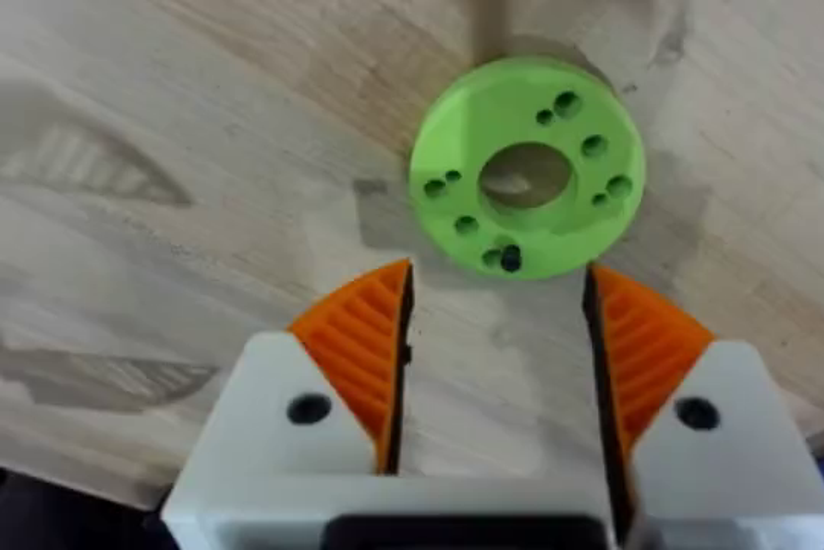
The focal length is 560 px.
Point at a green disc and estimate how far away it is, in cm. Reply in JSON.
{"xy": [527, 100], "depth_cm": 19.0}
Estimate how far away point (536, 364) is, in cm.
29.2
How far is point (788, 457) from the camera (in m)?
0.117
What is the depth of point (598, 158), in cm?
20.4
